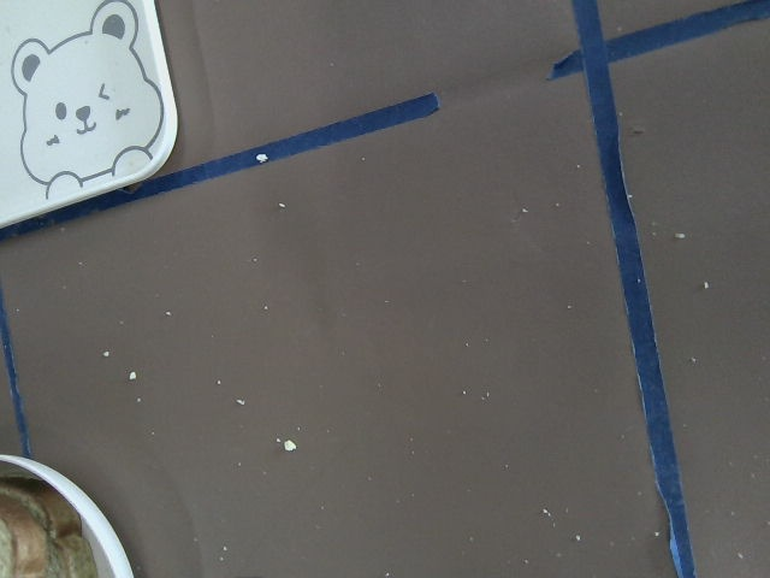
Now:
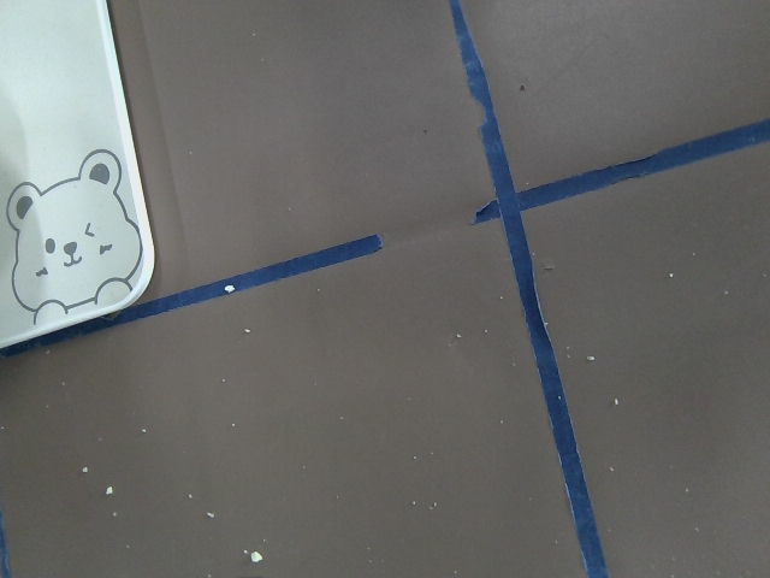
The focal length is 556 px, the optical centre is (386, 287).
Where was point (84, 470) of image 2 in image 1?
[105, 354]
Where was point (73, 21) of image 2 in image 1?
out of view
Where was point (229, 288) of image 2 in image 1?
[261, 157]
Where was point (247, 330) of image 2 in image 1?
[281, 205]
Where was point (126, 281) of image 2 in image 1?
[146, 149]
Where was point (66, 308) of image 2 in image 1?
[81, 181]
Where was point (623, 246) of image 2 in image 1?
[731, 104]
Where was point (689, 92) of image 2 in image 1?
out of view
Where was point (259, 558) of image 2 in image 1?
[292, 446]
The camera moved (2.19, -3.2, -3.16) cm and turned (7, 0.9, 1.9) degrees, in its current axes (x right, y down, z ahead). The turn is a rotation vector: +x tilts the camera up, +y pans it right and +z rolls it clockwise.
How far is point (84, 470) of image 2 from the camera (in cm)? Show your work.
Match in image 1: (105, 354)
Lens distortion: small
With the camera's turn undone = (105, 354) rotated by (-7, -0.9, -1.9) degrees = (91, 435)
Parallax in y = 435 - 470 = -35 px
Pixels from centre = 435 - 287 = 148 px
Depth = (focal length * move down - pixels from centre * move ahead) / parallax = (556 * (-3.2) - 148 * (-3.16)) / (-35) = (-1779.2 - (-467.68)) / (-35) = -1311.52 / (-35) = 37.5 cm
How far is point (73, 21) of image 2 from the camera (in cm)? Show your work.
Match in image 1: out of view, so can't triangulate
Depth ≈ 39.0 cm
